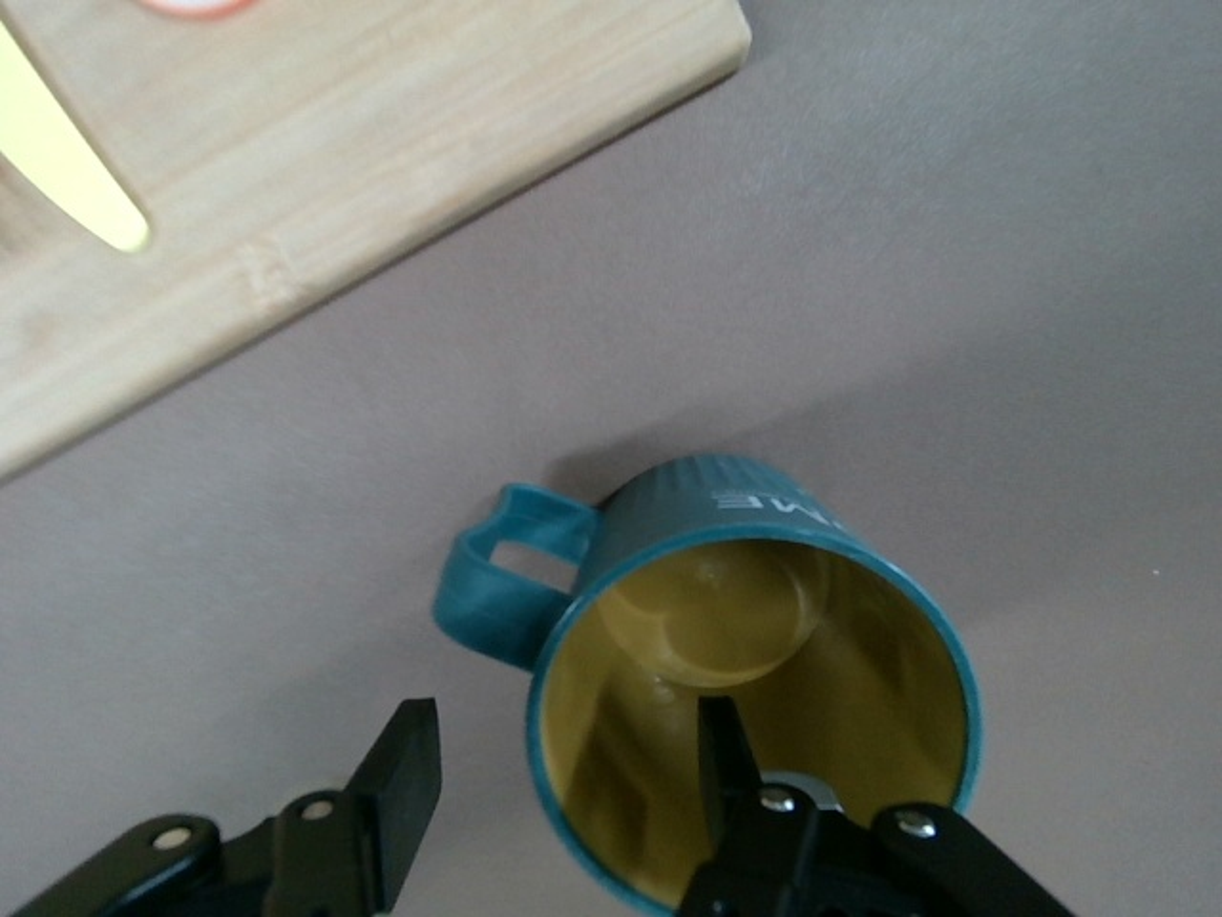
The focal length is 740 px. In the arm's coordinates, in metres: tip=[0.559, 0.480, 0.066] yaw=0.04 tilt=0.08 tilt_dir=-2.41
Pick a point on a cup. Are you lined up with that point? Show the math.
Cup: pixel (755, 671)
Going straight down, the gripper lands at: (566, 730)
Error right in the image ≈ 0.049 m
Error up in the image ≈ -0.012 m (as if seen from straight overhead; perspective puts the point's pixel above the landing spot)
Image right, in the arm's axes = (cos(yaw), sin(yaw)) = (cos(0.04), sin(0.04)) = (0.999, 0.040)
Image up, in the arm's axes = (-sin(yaw), cos(yaw)) = (-0.040, 0.999)
Move = error right · image right + error up · image up = 0.049 · (0.999, 0.040) + (-0.012) · (-0.040, 0.999) = (0.049, -0.010) m
Target = tip + move = (0.559, 0.480) + (0.049, -0.010) = (0.608, 0.470) m
Length of the move = √(0.049² + (-0.010)²) = 0.050 m
Lined up (within 0.02 m)? 0.050 ≥ 0.02, so no
